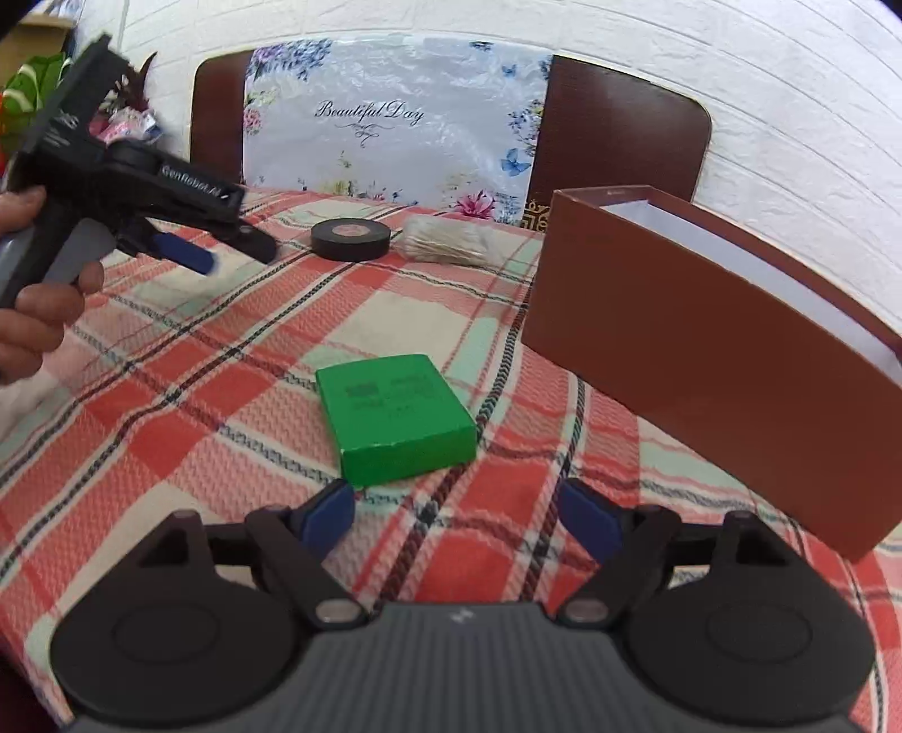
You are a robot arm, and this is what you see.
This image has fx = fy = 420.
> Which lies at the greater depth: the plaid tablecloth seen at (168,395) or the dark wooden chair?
The dark wooden chair.
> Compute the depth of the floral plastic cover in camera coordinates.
Around 46.2cm.
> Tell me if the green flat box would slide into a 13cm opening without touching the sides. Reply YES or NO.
YES.
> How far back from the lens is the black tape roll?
Around 33.9cm.
